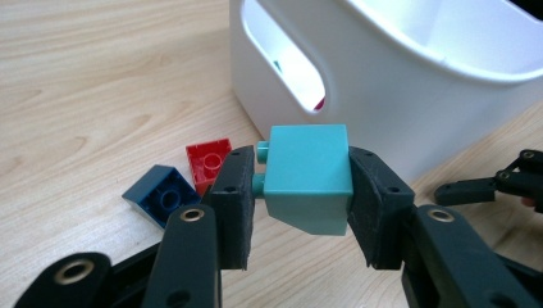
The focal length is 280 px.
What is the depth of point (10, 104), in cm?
22.0
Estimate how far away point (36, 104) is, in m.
0.223
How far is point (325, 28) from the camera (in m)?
0.109
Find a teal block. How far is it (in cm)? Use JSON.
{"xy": [304, 186], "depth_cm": 9.0}
